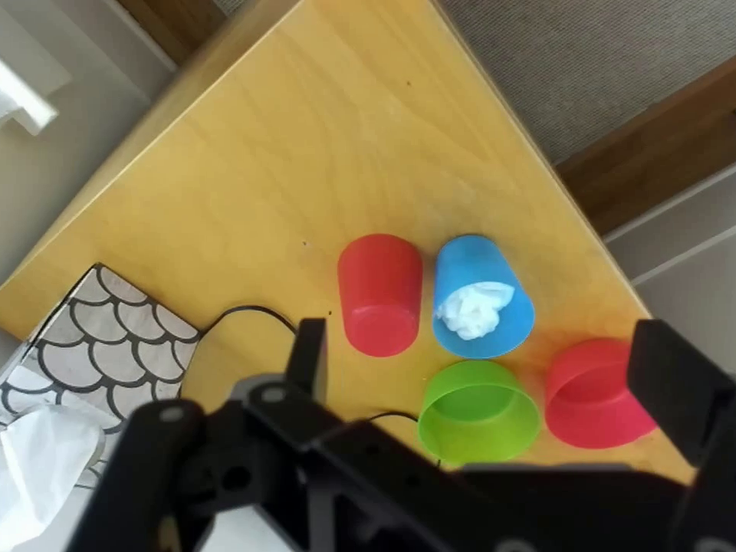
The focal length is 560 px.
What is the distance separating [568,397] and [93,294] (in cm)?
46.1

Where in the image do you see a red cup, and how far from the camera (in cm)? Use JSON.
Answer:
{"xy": [381, 280], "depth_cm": 43.0}

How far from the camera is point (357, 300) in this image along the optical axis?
42.1 centimetres

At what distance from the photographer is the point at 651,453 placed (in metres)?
0.629

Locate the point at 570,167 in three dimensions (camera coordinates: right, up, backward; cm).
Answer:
(45.1, 24.3, -125.8)

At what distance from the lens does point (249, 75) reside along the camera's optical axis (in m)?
0.400

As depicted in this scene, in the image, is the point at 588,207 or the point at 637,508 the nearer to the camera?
the point at 637,508

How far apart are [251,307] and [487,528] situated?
1.509 ft

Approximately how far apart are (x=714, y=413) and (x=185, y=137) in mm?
395

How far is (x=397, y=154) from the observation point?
0.433 metres

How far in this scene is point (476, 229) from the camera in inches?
18.50

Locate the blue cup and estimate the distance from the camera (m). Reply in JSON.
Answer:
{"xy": [469, 257], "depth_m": 0.433}

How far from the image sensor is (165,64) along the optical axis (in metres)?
1.121

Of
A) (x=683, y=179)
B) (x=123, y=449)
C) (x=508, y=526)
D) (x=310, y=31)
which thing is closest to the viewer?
(x=508, y=526)

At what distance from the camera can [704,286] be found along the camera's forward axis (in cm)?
111.0

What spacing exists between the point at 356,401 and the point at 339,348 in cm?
7.6

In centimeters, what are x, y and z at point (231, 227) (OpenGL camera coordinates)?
(-11.5, 4.1, -47.1)

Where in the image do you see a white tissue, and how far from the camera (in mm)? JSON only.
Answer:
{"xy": [40, 464], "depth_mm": 376}

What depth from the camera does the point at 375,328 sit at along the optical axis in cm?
42.3

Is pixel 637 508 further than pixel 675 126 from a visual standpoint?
No

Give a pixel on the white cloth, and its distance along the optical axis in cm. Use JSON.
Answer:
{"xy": [475, 310], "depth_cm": 44.7}
